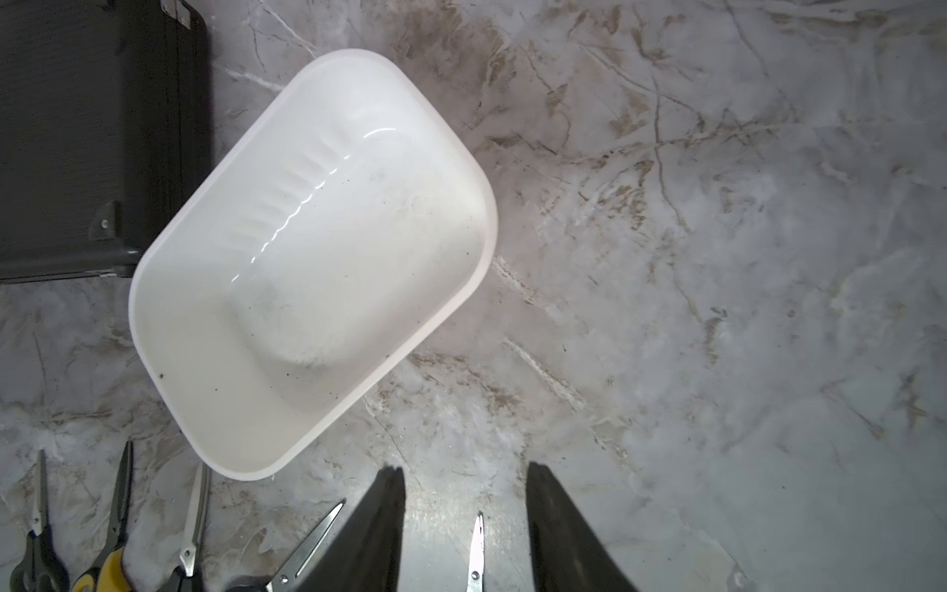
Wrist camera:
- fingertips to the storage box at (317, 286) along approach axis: 18 centimeters
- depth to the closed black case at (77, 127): 24 centimeters
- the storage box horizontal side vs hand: Left
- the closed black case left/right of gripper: Left
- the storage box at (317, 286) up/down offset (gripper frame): Down 3 centimeters
